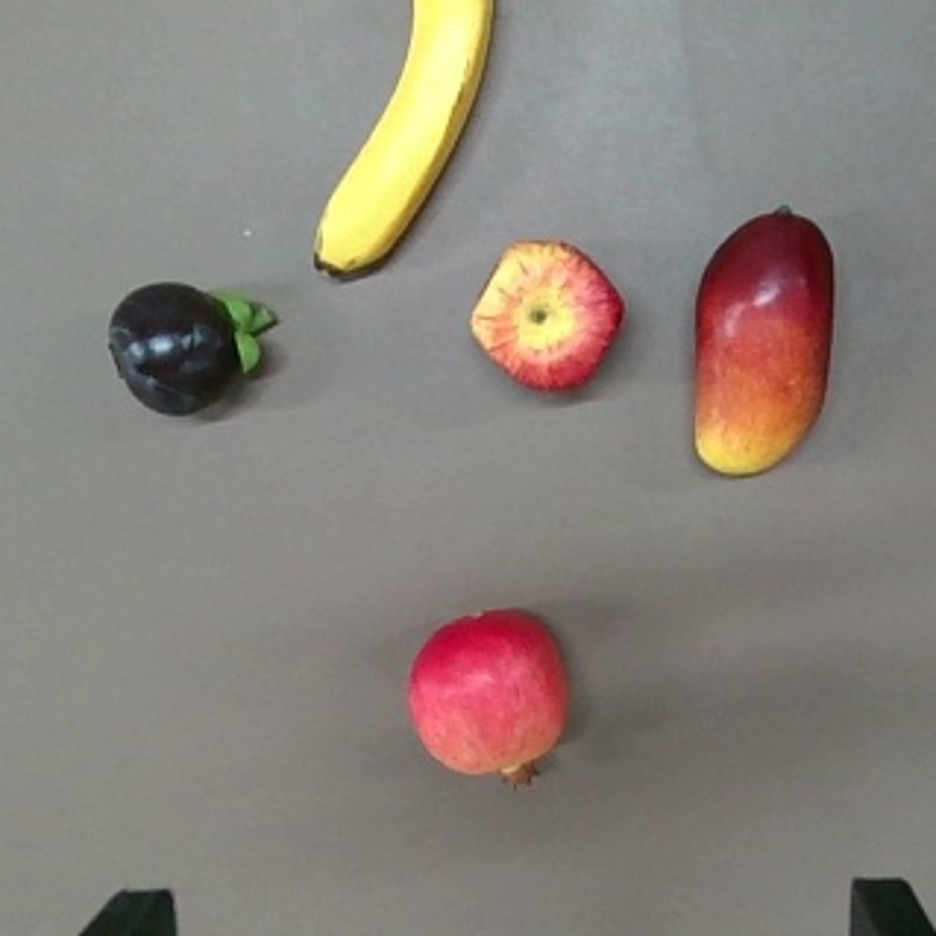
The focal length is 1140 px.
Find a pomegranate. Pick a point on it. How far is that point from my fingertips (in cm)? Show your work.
Where the fingertips would meet: at (521, 909), depth ≈ 16.4 cm
Pomegranate: at (491, 690), depth ≈ 53.0 cm
Forward = object depth - fingertip depth = 53.0 - 16.4 = 36.6 cm
Right of the fingertips ≈ -3.7 cm
Down from the fingertips ≈ 3.6 cm
Total distance = √(forward² + right² + down²) = √(36.6² + (-3.7)² + 3.6²) = 37.0 cm
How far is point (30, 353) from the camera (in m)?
0.567
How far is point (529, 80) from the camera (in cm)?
53.7
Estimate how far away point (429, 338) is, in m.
0.561
